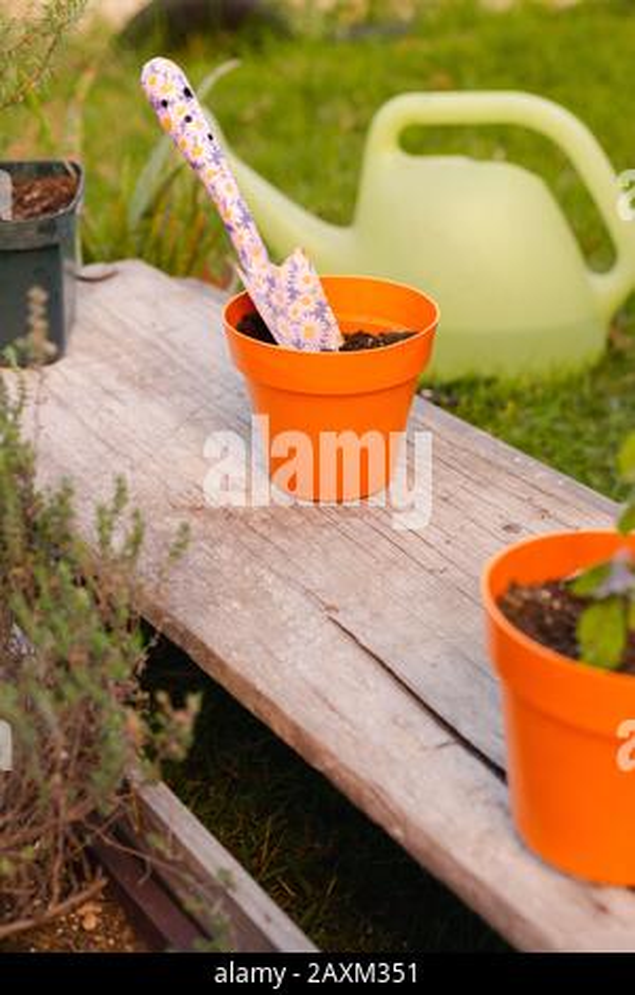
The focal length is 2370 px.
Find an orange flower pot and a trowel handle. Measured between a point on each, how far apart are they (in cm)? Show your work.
Orange flower pot: at (337, 390), depth ≈ 143.0 cm
Trowel handle: at (202, 155), depth ≈ 145.1 cm
Offset across the image ≈ 16.6 cm
Depth offset = 145.1 - 143.0 = 2.1 cm
Distance = √(offset across the image² + depth offset²) = √(16.6² + 2.1²) = 16.7 cm
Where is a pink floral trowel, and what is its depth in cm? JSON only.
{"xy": [257, 272], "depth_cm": 146.9}
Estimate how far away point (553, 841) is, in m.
1.207
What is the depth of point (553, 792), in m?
1.193
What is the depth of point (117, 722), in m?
1.226
